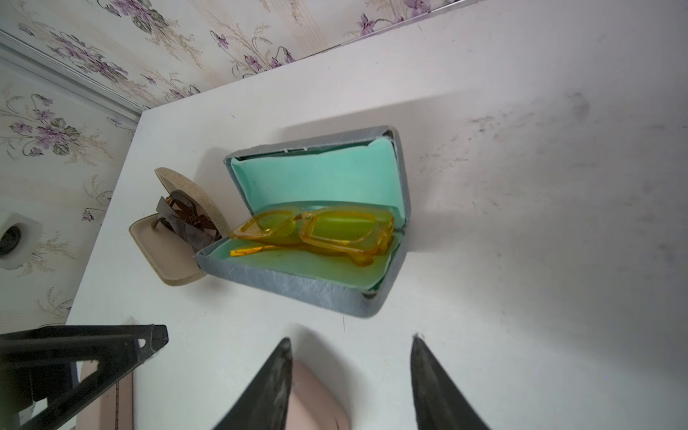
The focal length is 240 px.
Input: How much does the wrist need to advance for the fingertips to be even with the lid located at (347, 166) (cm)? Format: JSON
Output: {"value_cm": 10.0}
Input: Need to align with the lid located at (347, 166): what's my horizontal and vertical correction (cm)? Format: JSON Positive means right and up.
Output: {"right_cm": 0.1, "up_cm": 4.1}
